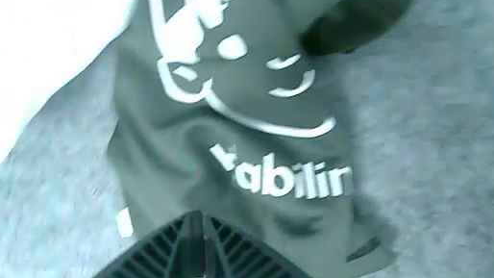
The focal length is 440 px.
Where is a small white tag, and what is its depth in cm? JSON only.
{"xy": [122, 219], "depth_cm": 22.0}
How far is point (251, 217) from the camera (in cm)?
20.4
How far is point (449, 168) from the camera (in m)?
0.23
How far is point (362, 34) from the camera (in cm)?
19.2
